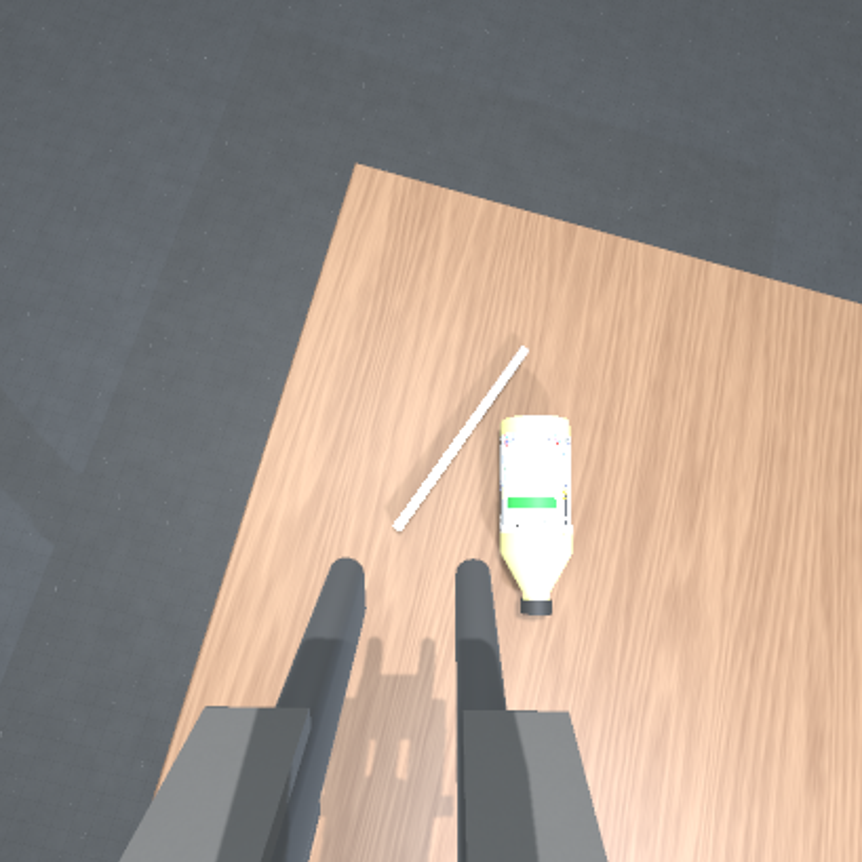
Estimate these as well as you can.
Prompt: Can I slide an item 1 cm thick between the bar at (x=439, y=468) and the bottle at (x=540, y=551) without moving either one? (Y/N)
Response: Y

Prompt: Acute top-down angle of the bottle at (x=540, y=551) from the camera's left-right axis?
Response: 88°

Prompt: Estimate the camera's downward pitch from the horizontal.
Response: 78°

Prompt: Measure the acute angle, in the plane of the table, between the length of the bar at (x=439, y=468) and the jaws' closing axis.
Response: 55°

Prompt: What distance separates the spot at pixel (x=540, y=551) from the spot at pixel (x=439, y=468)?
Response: 13 cm

